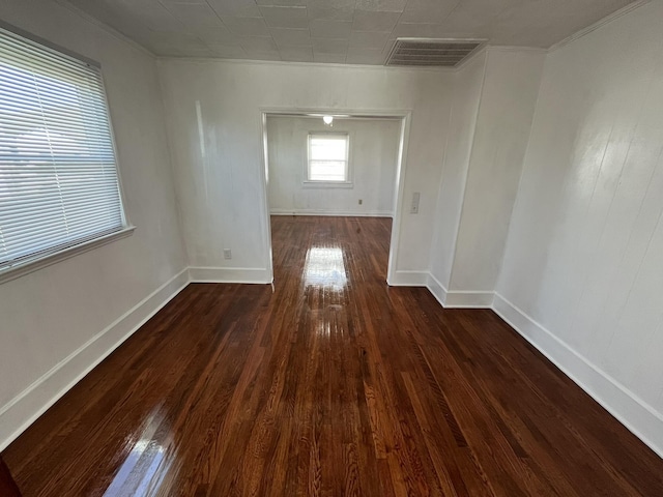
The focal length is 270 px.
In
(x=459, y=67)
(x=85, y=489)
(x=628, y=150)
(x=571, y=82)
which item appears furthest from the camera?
(x=459, y=67)

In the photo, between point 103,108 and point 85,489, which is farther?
point 103,108

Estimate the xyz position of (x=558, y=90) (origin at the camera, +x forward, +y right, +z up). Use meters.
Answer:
(2.15, 1.80, 1.25)

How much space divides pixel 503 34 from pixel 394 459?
2.94 metres

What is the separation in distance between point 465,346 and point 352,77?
2776mm

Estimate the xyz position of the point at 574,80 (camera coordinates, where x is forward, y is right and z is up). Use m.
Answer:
(2.01, 1.80, 1.25)

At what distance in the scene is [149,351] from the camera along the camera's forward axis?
215 centimetres

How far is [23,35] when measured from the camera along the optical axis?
1.48 meters

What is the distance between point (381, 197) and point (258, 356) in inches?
242

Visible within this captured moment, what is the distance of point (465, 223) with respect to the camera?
2.70 meters

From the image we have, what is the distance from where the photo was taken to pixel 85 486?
4.10 feet

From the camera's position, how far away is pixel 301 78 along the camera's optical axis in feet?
9.05

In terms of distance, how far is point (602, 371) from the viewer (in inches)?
70.7

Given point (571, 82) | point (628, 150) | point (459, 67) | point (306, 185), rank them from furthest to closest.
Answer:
point (306, 185) > point (459, 67) > point (571, 82) > point (628, 150)

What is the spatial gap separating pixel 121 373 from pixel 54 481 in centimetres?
72

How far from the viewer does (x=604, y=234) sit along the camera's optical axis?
1.80 m

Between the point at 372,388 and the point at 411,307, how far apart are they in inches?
50.4

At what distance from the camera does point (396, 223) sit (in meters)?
3.21

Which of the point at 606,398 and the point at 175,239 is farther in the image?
the point at 175,239

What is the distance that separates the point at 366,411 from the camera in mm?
1666

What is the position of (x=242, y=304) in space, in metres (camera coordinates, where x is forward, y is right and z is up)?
(2.90, -0.95, -0.60)

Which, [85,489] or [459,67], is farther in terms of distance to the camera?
[459,67]

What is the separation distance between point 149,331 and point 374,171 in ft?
20.6
